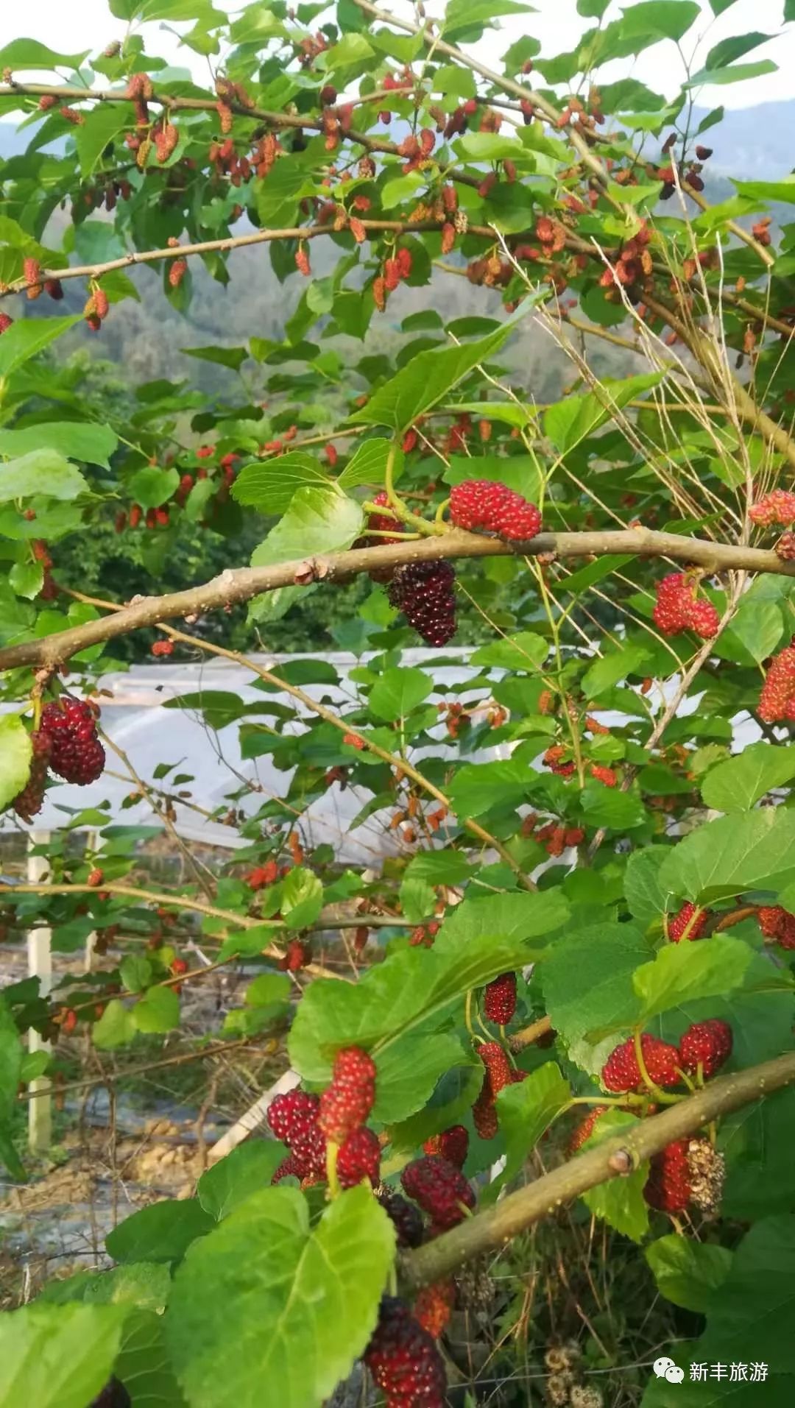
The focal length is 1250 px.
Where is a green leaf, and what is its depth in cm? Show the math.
Pixel: (393, 999)
Edges: (291, 1049), (525, 939)
Size in pixels = √((525 − 291)² + (1049 − 939)²) = 259 px
True size ≈ 8.0 cm
Depth = focal length × true size / size in pixels = 1250 × 8.0 / 259 = 38.6 cm
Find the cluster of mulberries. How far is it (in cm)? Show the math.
Pixel: (331, 1125)
Edges: (305, 1183), (361, 1048)
Size in pixels = √((361 − 305)² + (1183 − 1048)²) = 146 px
True size ≈ 4.5 cm
Depth = focal length × true size / size in pixels = 1250 × 4.5 / 146 = 38.5 cm
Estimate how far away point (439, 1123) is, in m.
0.524
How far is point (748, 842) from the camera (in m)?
0.522
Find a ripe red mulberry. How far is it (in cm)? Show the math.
Pixel: (348, 1094)
Edges: (333, 1141), (361, 1048)
Size in pixels = √((361 − 333)² + (1141 − 1048)²) = 97 px
True size ≈ 3.0 cm
Depth = focal length × true size / size in pixels = 1250 × 3.0 / 97 = 38.7 cm
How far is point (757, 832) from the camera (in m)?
0.524
